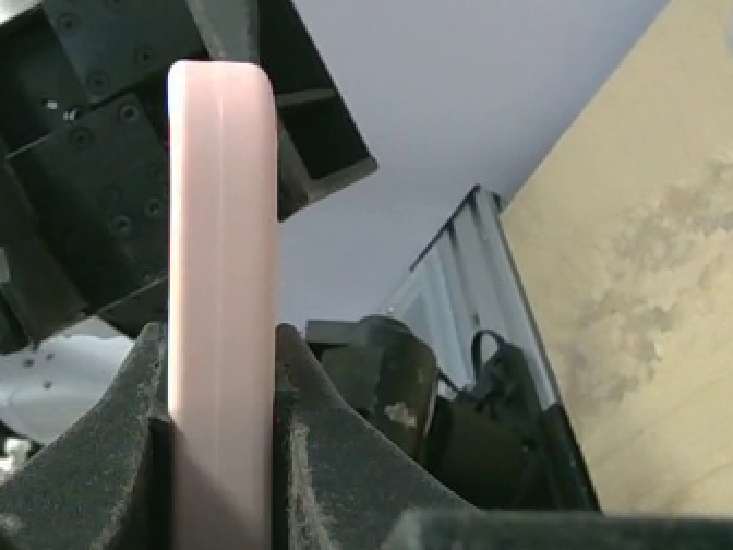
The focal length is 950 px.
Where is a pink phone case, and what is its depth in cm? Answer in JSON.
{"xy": [225, 127], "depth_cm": 10.9}
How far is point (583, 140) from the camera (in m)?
0.664
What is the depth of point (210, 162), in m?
0.108
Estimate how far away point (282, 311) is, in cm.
85.0
